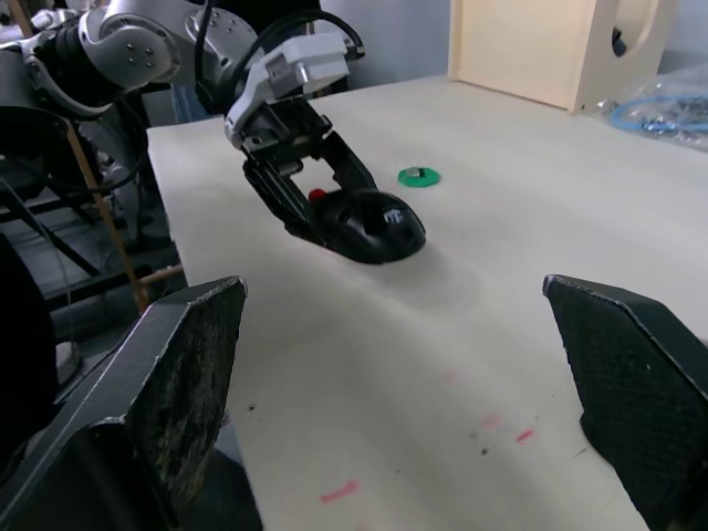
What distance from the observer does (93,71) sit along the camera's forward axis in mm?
311

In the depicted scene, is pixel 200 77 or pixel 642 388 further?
pixel 200 77

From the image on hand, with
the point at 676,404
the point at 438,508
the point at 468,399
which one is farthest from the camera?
the point at 468,399

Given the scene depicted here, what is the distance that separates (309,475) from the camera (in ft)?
0.691

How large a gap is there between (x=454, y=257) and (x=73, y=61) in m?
0.319

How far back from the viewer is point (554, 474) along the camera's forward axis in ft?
0.662

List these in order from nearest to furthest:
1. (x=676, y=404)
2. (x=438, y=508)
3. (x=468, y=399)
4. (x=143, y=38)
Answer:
1. (x=676, y=404)
2. (x=438, y=508)
3. (x=468, y=399)
4. (x=143, y=38)

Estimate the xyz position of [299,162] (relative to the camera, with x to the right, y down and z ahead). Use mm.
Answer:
(-40, -78, 334)

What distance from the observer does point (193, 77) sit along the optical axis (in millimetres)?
324

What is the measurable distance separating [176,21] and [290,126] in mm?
112

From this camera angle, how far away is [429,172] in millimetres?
492

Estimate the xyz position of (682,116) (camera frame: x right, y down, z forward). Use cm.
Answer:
(42.0, -18.6, 53.9)

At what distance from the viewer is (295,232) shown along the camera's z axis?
1.083 feet

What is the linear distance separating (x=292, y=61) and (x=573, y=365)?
8.45 inches

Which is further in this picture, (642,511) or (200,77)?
(200,77)

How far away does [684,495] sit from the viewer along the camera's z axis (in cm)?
6.1

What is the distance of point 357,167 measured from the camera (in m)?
0.343

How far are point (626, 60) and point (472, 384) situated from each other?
23.51 inches

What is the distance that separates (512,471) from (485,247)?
19.8 centimetres

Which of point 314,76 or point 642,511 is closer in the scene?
point 642,511

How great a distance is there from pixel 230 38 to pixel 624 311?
31.7 centimetres

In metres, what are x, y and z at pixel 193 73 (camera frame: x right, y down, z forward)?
(-0.118, -0.142, 0.321)

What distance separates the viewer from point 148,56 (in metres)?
0.304
